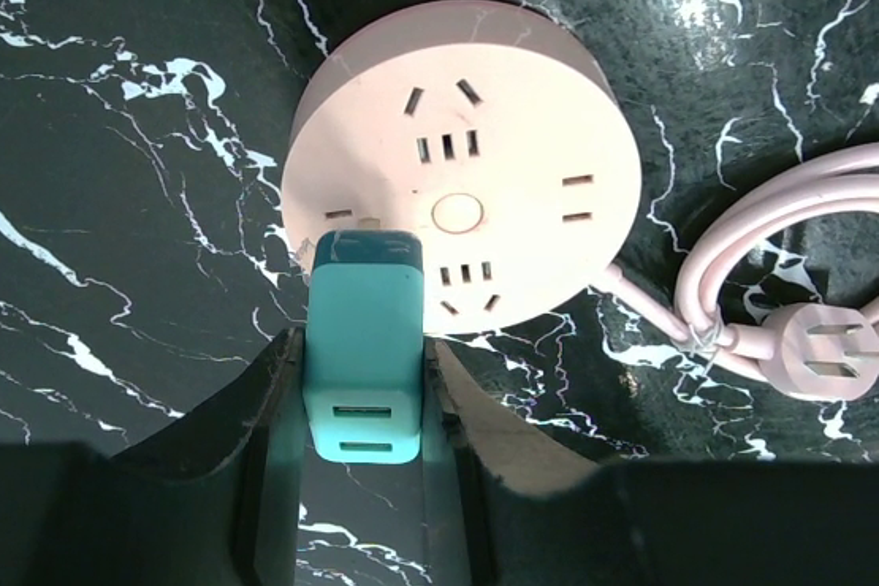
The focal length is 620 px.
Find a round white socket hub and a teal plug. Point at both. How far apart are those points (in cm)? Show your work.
Round white socket hub: pixel (461, 124), depth ~ 15.5 cm
Teal plug: pixel (366, 287), depth ~ 13.3 cm
Gap in the image plane ~ 4.7 cm
Depth gap = 15.5 - 13.3 = 2.2 cm
Straight-line distance = sqrt(gap in the image plane**2 + depth gap**2) = sqrt(4.7**2 + 2.2**2) = 5.2 cm
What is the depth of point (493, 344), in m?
0.255
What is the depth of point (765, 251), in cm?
21.8
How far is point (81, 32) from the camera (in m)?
0.172
